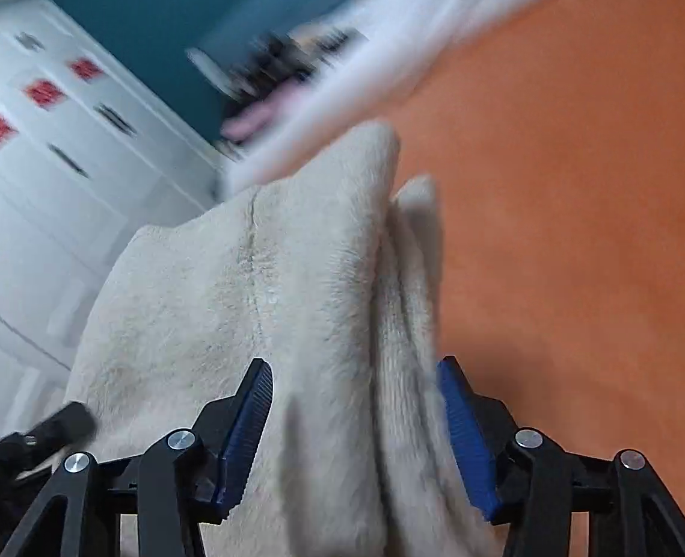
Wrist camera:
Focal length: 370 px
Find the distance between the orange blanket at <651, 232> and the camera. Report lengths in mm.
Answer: 266 millimeters
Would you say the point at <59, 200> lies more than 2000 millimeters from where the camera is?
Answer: no
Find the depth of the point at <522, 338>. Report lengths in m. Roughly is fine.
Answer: 0.31 meters
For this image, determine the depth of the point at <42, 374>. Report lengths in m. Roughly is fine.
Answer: 0.94 meters
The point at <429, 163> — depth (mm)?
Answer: 615 millimeters
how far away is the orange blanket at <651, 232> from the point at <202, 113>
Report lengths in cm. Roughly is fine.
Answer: 229 centimeters
